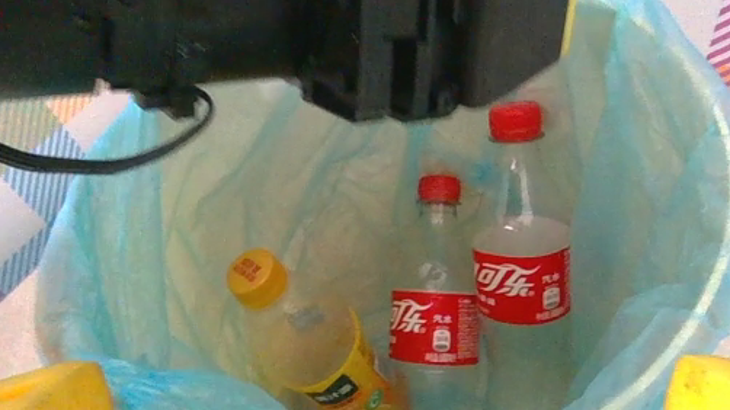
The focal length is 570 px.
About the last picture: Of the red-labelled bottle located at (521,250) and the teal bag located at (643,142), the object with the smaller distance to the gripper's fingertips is the teal bag.
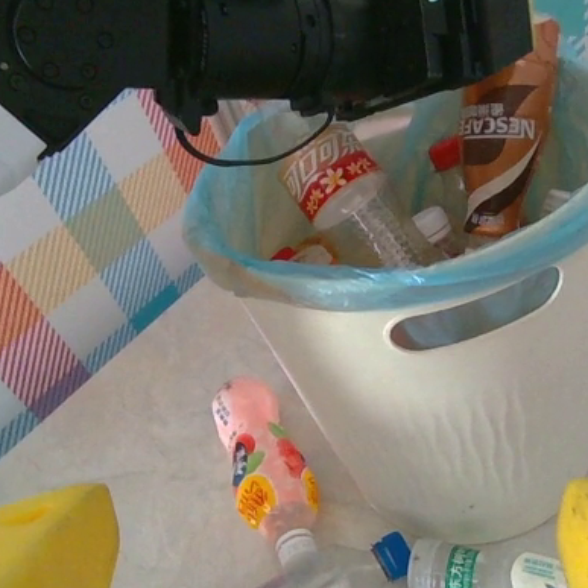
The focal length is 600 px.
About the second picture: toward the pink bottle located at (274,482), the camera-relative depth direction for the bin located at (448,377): farther
